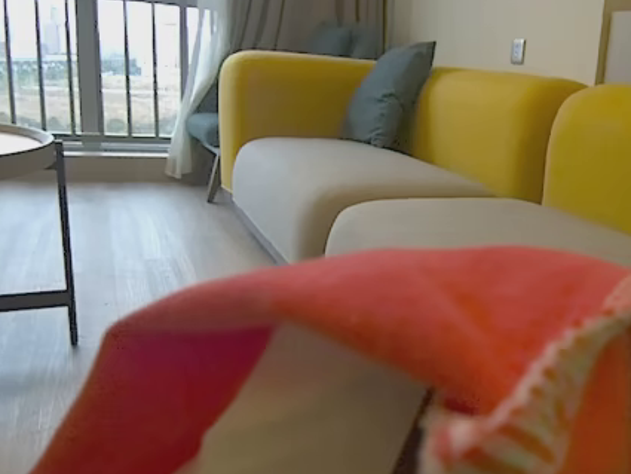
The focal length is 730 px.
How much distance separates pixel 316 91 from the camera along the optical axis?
294.5 centimetres

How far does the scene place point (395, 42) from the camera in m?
3.681

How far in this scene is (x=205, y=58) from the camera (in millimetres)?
3727

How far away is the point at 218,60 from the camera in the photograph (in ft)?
12.111

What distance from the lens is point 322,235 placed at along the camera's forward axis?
1.912 meters

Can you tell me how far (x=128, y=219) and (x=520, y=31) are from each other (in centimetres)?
161.3

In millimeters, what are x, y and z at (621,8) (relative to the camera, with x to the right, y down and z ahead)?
(945, -721, 2144)

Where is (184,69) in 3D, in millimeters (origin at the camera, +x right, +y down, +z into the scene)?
(-616, -827, 3861)

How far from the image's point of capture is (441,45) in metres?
3.182

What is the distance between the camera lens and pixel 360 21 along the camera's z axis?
380.2 cm

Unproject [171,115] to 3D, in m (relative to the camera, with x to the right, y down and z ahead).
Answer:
(-0.682, -0.604, 3.905)

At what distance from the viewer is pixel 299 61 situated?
9.556ft

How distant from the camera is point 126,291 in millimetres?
2152

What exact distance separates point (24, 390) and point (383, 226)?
2.462ft
